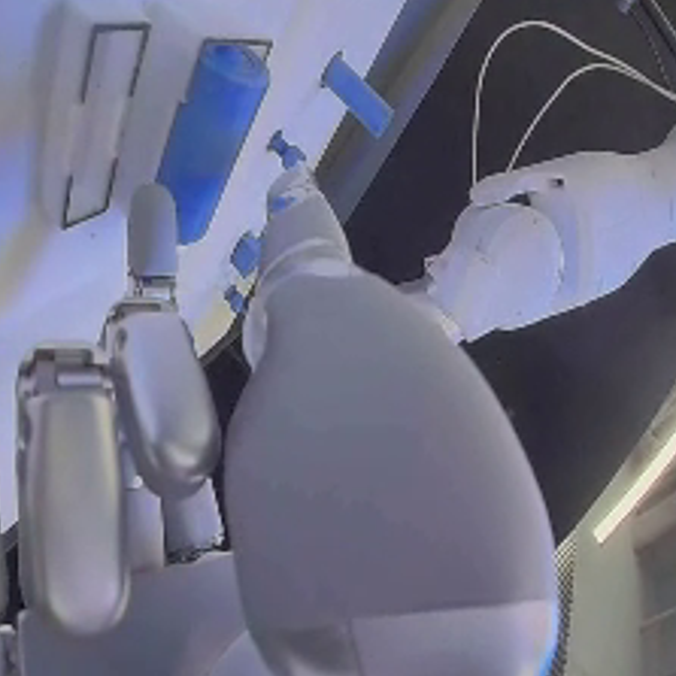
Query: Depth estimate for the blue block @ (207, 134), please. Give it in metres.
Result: 0.118 meters
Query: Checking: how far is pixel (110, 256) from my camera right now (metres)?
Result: 0.156 meters
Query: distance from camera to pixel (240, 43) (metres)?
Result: 0.115 meters
